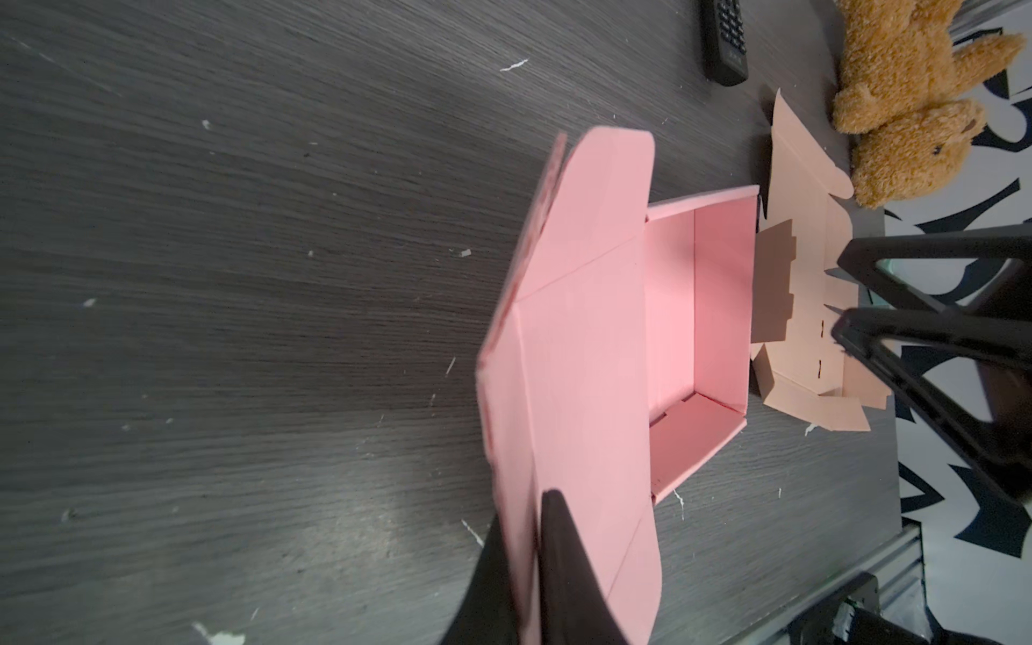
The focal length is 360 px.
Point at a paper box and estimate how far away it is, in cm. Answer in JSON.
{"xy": [815, 384], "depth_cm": 40.6}
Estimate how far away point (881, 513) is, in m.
0.486
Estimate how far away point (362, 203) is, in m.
0.171
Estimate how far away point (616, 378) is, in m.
0.144
